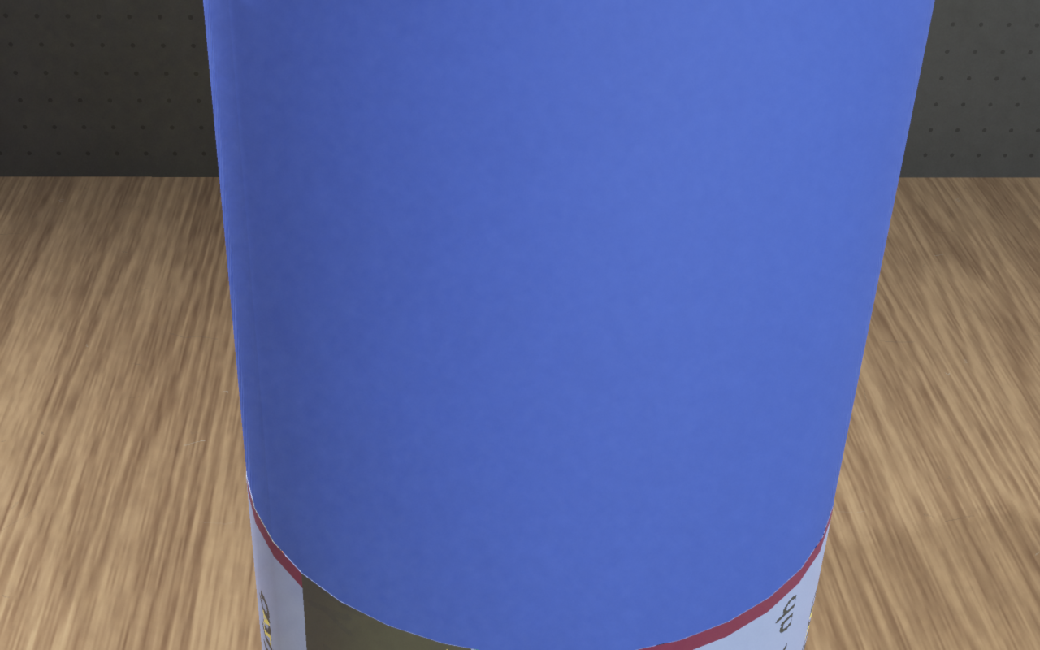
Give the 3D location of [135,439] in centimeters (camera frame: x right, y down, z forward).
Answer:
(-12.6, 3.8, 45.9)

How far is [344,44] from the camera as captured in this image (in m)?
0.139

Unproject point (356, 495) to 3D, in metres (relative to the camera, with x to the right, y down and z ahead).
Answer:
(-0.020, 0.021, 0.170)

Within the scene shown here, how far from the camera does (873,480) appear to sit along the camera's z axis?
0.454m

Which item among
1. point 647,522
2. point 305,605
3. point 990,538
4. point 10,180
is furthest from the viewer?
point 10,180

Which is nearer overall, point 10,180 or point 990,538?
point 990,538

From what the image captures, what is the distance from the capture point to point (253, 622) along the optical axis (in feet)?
1.285

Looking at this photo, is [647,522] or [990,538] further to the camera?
[990,538]

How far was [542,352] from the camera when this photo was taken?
15.0 centimetres

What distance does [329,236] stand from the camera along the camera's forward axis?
0.499 ft

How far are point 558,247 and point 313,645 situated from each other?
78 millimetres

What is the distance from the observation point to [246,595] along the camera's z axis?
40.0cm

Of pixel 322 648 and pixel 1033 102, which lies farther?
pixel 1033 102

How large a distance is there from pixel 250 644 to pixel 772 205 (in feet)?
0.908

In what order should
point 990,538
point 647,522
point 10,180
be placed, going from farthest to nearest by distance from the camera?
point 10,180 → point 990,538 → point 647,522

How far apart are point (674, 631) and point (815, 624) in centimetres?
23.5

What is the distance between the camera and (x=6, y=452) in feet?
1.481

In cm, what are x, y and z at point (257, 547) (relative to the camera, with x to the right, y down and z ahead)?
(-3.8, 3.2, 20.2)

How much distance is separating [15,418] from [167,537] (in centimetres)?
8.5

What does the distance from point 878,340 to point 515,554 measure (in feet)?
1.258

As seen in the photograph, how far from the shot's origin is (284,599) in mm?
195

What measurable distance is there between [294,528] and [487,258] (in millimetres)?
57

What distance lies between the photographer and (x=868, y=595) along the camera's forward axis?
1.342 feet
